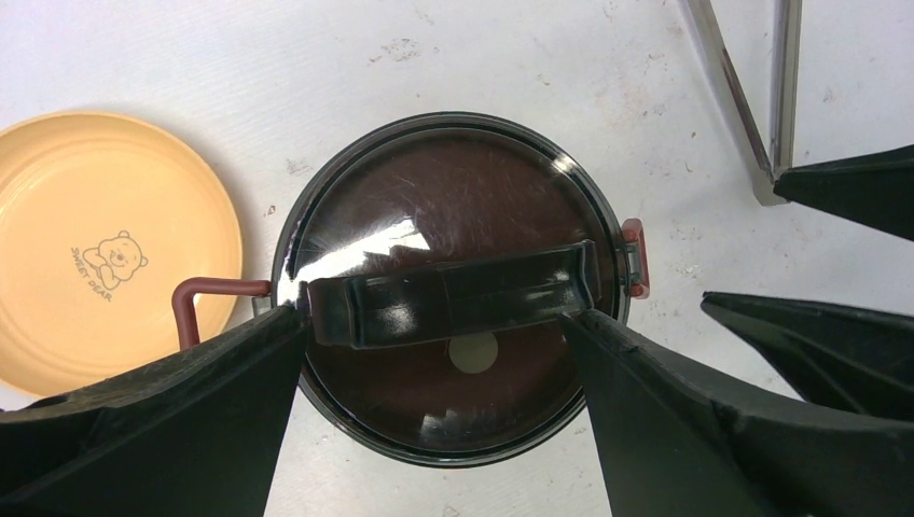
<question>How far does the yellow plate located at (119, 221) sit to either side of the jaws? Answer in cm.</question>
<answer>left 24.0</answer>
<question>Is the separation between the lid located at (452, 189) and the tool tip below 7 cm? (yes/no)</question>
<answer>Yes</answer>
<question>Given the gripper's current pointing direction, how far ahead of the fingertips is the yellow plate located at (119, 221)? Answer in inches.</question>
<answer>6.0</answer>
